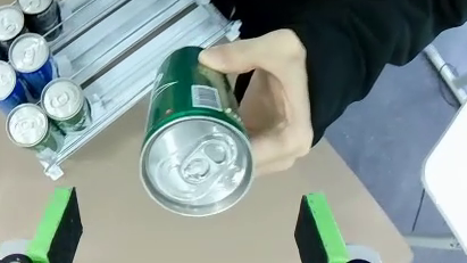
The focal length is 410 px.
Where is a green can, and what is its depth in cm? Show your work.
Position in the image: (196, 149)
Opposite edges: (146, 131), (244, 131)
Size in pixels = 244 - 146 = 98 px
True size ~ 4.2 cm
Depth = focal length * true size / size in pixels = 410 * 4.2 / 98 = 17.6 cm
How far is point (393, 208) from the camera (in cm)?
157.8
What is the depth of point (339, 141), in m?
1.631
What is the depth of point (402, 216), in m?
1.567
